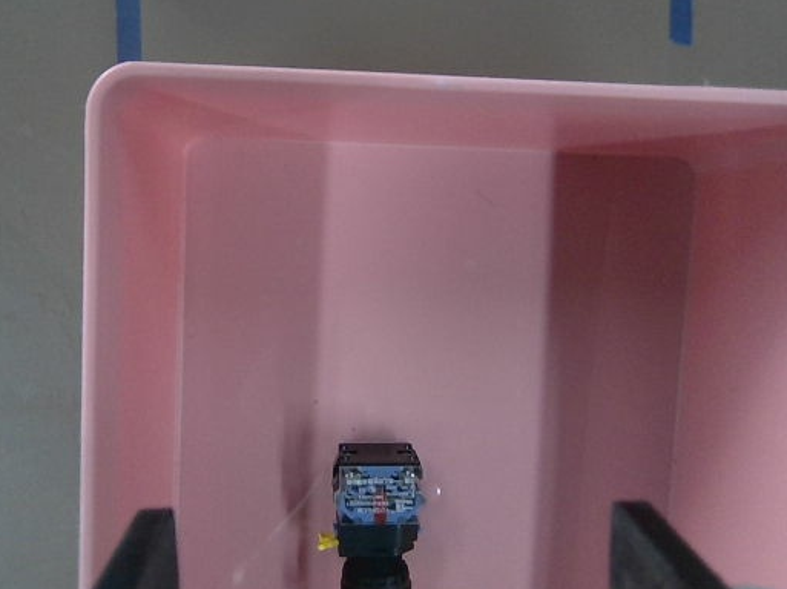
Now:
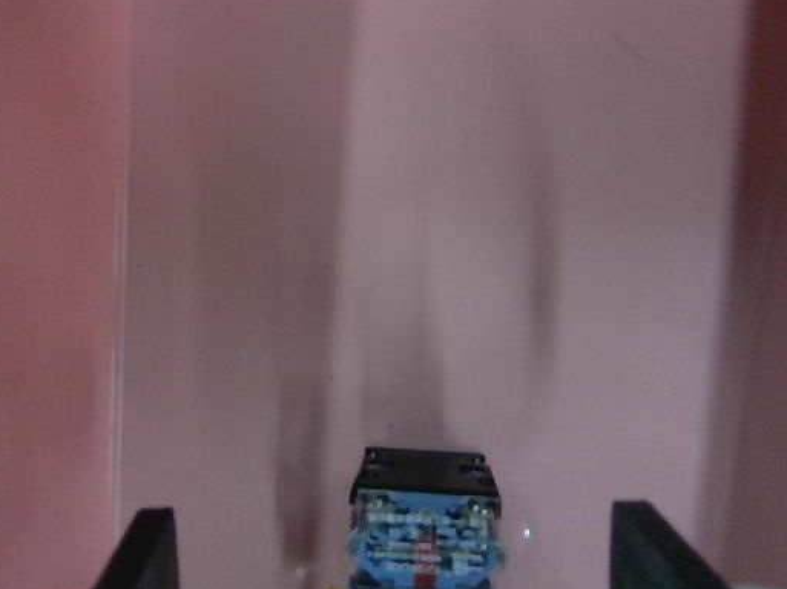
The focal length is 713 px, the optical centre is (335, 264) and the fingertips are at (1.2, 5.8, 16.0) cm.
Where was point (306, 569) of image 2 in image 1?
[302, 524]
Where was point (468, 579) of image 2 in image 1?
[405, 514]
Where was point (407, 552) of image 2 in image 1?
[369, 501]
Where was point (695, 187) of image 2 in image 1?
[527, 279]
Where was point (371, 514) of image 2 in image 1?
[347, 480]
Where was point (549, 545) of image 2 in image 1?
[451, 495]
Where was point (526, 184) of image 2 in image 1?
[429, 281]
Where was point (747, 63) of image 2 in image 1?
[552, 207]
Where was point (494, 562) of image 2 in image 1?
[419, 503]
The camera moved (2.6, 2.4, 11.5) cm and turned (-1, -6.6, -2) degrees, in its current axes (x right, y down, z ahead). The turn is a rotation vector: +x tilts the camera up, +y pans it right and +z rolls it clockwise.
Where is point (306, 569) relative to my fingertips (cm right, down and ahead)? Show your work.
Same point in image 1: (302, 524)
Lens distortion: small
With the camera's turn undone = (302, 524) rotated by (1, 6.6, 2) degrees = (375, 510)
Parallax in x = 375 − 306 = 69 px
Pixels from centre = 375 − 335 = 40 px
Depth = (focal length × move right − pixels from centre × move ahead) ÷ parallax = (713 × 2.6 − 40 × 11.5) ÷ 69 = (1853.8 − 460) ÷ 69 = 1393.8 ÷ 69 = 20.2 cm
Right of the camera = (x − centre x) × depth ÷ focal length = (306 − 335) × 20.2 ÷ 713 = -0.8 cm
Down from the camera = (y − centre y) × depth ÷ focal length = (569 − 264) × 20.2 ÷ 713 = 8.6 cm
From the fingertips = (right, down, depth) − fingertips = (-0.8, 8.6, 20.2) − (1.2, 5.8, 16.0) = (-2.0, 2.8, 4.2) cm
Between the fingers? no
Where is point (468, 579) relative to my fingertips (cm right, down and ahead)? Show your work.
Same point in image 1: (405, 514)
Lens distortion: small
With the camera's turn undone = (405, 514) rotated by (1, 6.6, 2) degrees = (480, 508)
Parallax in y = 508 − 579 = -71 px
Pixels from centre = 508 − 264 = 244 px
Depth = (focal length × move down − pixels from centre × move ahead) ÷ parallax = (713 × 2.4 − 244 × 11.5) ÷ (-71) = (1711.2 − 2806) ÷ (-71) = -1094.8 ÷ (-71) = 15.4 cm
Right of the camera = (x − centre x) × depth ÷ focal length = (468 − 335) × 15.4 ÷ 713 = 2.9 cm
Down from the camera = (y − centre y) × depth ÷ focal length = (579 − 264) × 15.4 ÷ 713 = 6.8 cm
From the fingertips = (right, down, depth) − fingertips = (2.9, 6.8, 15.4) − (1.2, 5.8, 16.0) = (1.7, 1.0, -0.6) cm
Between the fingers? maybe
